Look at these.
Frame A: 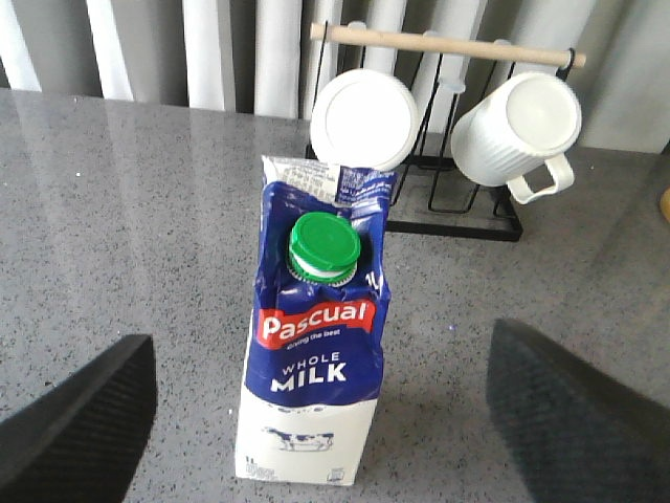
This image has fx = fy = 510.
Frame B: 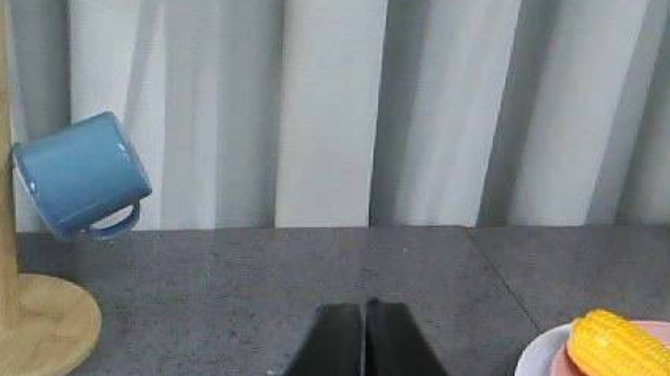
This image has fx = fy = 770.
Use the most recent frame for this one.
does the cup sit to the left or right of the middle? left
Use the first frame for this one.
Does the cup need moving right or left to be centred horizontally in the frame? left
